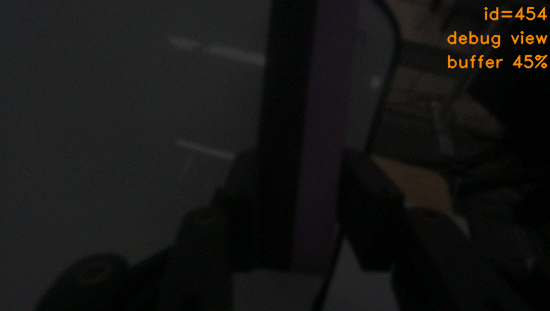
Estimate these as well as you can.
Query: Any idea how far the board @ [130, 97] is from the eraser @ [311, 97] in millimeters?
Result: That's roughly 110 millimeters.
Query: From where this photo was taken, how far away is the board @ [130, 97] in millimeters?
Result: 152 millimeters or so.
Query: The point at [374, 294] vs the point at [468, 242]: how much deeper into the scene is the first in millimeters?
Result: The gap is 219 millimeters.
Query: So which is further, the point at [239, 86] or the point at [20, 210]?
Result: The point at [20, 210] is deeper.
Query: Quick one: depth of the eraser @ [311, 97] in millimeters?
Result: Depth: 89 millimeters.
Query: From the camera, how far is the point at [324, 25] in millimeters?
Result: I'd estimate 87 millimeters.
